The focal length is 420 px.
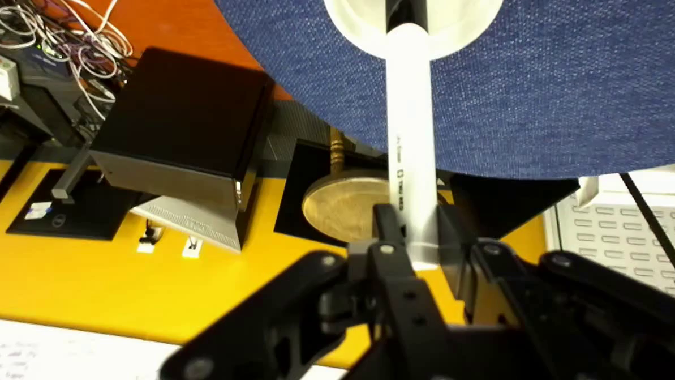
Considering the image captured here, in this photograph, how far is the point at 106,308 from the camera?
1.63m

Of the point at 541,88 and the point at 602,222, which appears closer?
the point at 541,88

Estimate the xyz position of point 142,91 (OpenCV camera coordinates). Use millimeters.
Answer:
(-617, -311, 1310)

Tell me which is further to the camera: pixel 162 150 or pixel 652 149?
pixel 162 150

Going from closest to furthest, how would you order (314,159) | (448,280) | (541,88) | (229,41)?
(448,280) < (541,88) < (229,41) < (314,159)

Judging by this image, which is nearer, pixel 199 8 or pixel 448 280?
pixel 448 280

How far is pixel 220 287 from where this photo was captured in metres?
1.70

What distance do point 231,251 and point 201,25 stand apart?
2.919 feet

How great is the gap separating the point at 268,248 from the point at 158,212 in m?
0.48

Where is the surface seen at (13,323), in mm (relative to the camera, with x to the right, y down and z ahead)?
(-1230, 507, 1582)

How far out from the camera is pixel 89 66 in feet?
4.79

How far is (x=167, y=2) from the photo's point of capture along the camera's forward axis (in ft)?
4.04

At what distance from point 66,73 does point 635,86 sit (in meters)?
1.71

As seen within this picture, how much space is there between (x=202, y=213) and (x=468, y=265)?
5.283 ft

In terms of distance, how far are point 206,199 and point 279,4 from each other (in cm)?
111.3

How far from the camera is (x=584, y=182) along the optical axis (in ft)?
3.88

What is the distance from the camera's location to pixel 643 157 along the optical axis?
456 mm

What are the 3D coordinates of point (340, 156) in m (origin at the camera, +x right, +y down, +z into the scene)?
(0.007, -0.079, 0.973)

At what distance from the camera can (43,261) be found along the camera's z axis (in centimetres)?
171.5

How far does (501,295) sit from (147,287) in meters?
1.81

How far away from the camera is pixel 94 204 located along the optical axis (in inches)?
67.70

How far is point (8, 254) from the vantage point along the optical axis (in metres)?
1.73

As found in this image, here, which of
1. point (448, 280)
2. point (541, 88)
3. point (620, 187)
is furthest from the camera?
point (620, 187)
